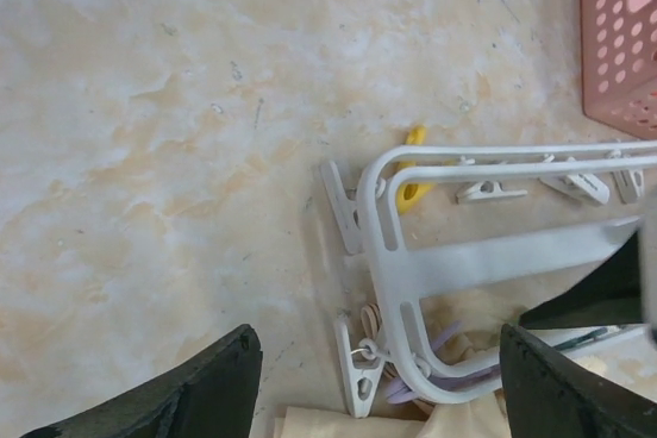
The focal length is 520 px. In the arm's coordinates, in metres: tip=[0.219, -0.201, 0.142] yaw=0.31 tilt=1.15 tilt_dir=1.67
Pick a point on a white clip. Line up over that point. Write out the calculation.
White clip: pixel (580, 186)
Going straight down, the gripper lands at: (269, 363)
Offset right in the image ≈ 0.212 m
Offset up in the image ≈ 0.130 m
Image right, in the arm's axes = (cos(yaw), sin(yaw)) = (cos(0.31), sin(0.31)) = (0.952, 0.305)
Image up, in the arm's axes = (-sin(yaw), cos(yaw)) = (-0.305, 0.952)
Move = offset right × image right + offset up × image up = 0.212 × (0.952, 0.305) + 0.130 × (-0.305, 0.952) = (0.162, 0.188) m
Goal = tip + move = (0.219, -0.201) + (0.162, 0.188) = (0.381, -0.013) m
Distance to move = √(0.162² + 0.188²) = 0.248 m
Already lined up (within 0.02 m)? 0.248 ≥ 0.02, so no
